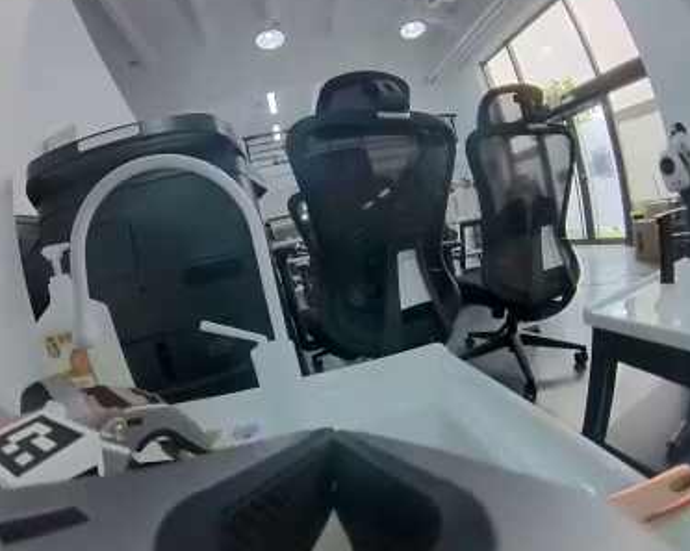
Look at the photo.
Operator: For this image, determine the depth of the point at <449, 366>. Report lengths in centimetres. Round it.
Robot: Approx. 39 cm
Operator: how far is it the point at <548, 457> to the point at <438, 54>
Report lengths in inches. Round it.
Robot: Approx. 265 in
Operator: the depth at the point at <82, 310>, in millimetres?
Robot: Approx. 207 mm
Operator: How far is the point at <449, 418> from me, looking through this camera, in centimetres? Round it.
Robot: Approx. 30 cm
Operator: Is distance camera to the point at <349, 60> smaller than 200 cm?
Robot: Nope
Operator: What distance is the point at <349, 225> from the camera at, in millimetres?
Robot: Approx. 734 mm
